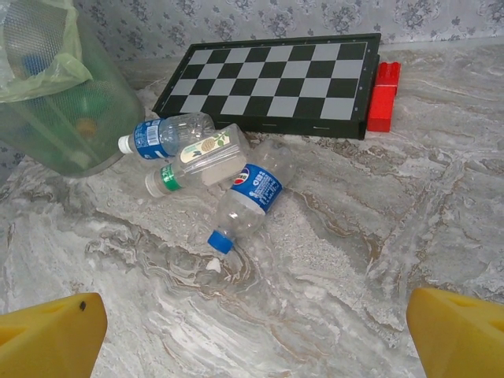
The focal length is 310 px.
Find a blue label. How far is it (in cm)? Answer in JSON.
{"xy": [254, 183], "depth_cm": 38.1}
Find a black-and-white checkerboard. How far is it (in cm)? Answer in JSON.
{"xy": [317, 79], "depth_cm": 46.5}
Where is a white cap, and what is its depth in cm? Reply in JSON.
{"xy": [153, 189], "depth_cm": 46.1}
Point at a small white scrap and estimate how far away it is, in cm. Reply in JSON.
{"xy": [214, 265], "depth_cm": 40.2}
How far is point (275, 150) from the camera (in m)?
0.396
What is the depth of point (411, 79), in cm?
46.6
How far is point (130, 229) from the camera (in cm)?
47.2
